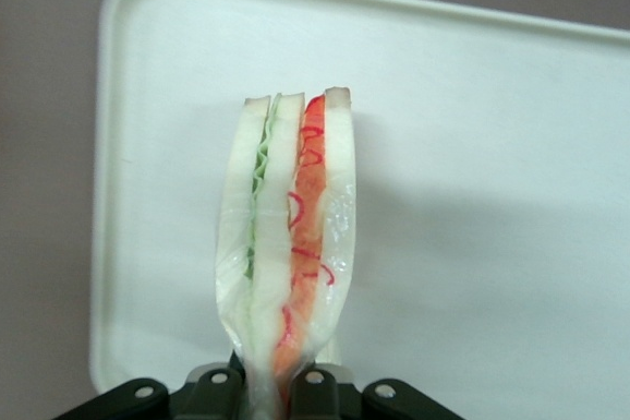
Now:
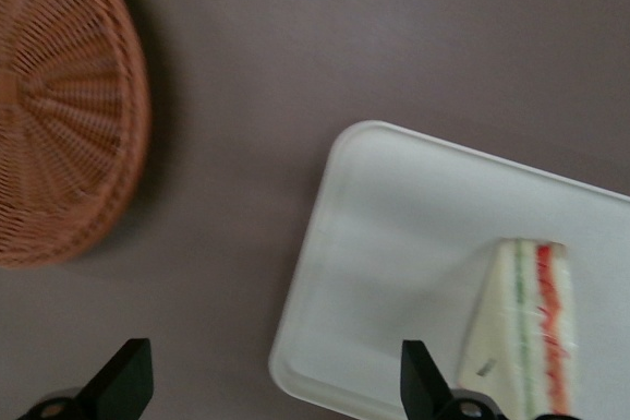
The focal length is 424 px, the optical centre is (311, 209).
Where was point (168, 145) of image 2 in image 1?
out of view
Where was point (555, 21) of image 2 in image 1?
out of view
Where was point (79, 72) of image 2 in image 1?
out of view
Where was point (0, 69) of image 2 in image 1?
out of view
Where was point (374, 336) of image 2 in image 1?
hidden
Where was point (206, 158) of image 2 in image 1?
out of view
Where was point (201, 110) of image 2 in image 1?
out of view
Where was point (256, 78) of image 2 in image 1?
out of view
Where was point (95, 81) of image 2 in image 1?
out of view
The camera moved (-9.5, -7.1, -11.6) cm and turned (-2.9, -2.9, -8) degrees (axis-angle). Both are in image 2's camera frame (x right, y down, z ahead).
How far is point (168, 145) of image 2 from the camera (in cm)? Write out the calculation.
Same point in image 1: out of view, so can't triangulate
Depth: about 36.1 cm
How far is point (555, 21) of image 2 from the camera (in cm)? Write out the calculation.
Same point in image 1: out of view, so can't triangulate
Depth: about 29.3 cm
